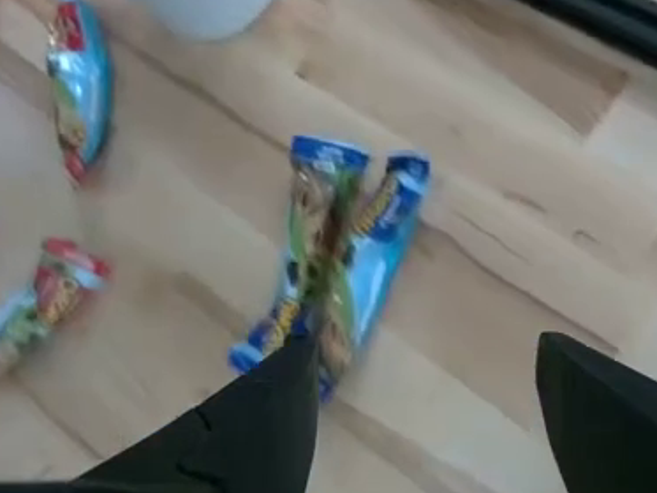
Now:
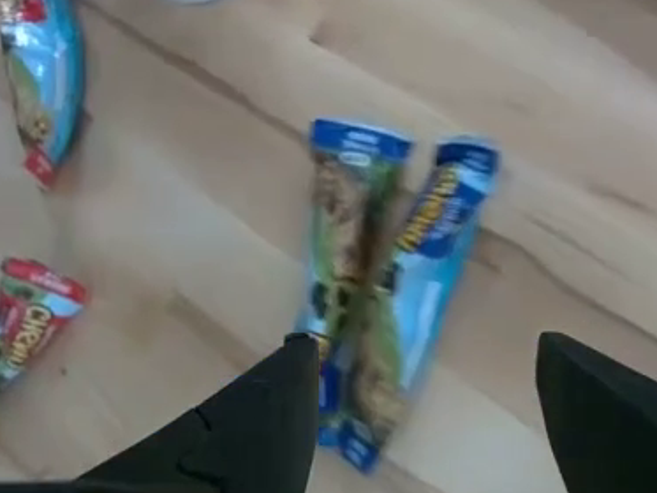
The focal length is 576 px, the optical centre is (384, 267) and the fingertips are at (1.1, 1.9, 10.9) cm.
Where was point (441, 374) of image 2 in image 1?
[384, 332]
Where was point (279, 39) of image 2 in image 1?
[271, 73]
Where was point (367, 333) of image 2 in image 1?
[329, 299]
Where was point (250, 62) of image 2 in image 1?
[248, 90]
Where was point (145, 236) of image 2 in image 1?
[157, 225]
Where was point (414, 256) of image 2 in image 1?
[366, 240]
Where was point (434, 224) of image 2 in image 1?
[382, 216]
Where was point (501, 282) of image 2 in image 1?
[433, 262]
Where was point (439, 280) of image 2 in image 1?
[386, 260]
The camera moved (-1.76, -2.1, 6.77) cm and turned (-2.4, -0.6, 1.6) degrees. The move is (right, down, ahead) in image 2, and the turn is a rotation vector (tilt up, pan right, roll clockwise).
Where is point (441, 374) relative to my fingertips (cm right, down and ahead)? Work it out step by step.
In image 1: (384, 332)
Lens distortion: small
Without the rotation = (384, 332) rotated by (2.4, 0.6, -1.6) degrees = (391, 308)
Parallax in y = 308 - 374 = -66 px
Pixels from centre = 308 - 267 = 41 px
Depth = (focal length × move down - pixels from centre × move ahead) / parallax = (576 × (-2.1) - 41 × 6.77) / (-66) = (-1209.6 - 277.57) / (-66) = -1487.17 / (-66) = 22.5 cm
Right of the camera = (x - centre x) × depth / focal length = (441 - 384) × 22.5 / 576 = 2.2 cm
Down from the camera = (y - centre y) × depth / focal length = (374 - 267) × 22.5 / 576 = 4.2 cm
From the fingertips = (right, down, depth) - fingertips = (2.2, 4.2, 22.5) - (1.1, 1.9, 10.9) = (1.1, 2.3, 11.6) cm
Is that point where the fingertips would close? no
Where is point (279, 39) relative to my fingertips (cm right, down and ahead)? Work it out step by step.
In image 1: (271, 73)
Lens distortion: small
Without the rotation = (271, 73) rotated by (2.4, 0.6, -1.6) degrees = (270, 49)
Parallax in y = 49 - 39 = 10 px
Pixels from centre = 49 - 267 = -218 px
Depth = (focal length × move down - pixels from centre × move ahead) / parallax = (576 × (-2.1) - (-218) × 6.77) / 10 = (-1209.6 - (-1475.86)) / 10 = 266.26 / 10 = 26.6 cm
Right of the camera = (x - centre x) × depth / focal length = (279 - 384) × 26.6 / 576 = -4.8 cm
Down from the camera = (y - centre y) × depth / focal length = (39 - 267) × 26.6 / 576 = -10.5 cm
From the fingertips = (right, down, depth) - fingertips = (-4.8, -10.5, 26.6) - (1.1, 1.9, 10.9) = (-5.9, -12.4, 15.7) cm
Is that point where the fingertips would close? no
